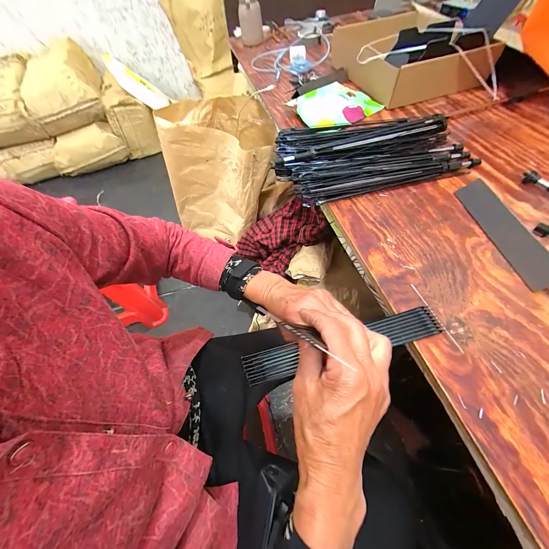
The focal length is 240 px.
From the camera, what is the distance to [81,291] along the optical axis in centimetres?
22.0

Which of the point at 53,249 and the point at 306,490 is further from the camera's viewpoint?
the point at 53,249

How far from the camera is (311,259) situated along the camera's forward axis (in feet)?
2.149

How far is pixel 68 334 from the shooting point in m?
0.216

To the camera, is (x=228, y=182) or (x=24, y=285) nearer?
(x=24, y=285)

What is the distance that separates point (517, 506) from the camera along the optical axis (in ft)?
0.691

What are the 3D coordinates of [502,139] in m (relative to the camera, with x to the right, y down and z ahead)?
(0.468, -0.278, 0.492)

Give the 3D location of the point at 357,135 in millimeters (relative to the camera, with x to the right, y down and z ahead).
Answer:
(160, -266, 459)

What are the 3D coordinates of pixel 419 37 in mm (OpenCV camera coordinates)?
(340, -557, 564)

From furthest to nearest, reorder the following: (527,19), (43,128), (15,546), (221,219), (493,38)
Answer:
(43,128) > (221,219) > (493,38) > (527,19) > (15,546)

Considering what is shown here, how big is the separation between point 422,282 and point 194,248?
0.337m

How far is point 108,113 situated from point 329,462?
104.15 inches

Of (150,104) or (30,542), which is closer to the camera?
(30,542)

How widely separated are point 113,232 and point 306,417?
298mm

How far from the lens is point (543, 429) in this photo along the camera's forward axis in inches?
9.30

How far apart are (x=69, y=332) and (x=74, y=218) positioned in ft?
0.403

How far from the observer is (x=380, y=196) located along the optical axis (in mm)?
427

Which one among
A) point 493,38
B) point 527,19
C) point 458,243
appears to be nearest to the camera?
point 458,243

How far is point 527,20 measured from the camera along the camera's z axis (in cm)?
49.8

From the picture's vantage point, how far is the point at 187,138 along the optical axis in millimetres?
693

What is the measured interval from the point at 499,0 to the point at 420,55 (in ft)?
0.503

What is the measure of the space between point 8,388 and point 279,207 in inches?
28.53

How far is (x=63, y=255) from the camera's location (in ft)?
0.718
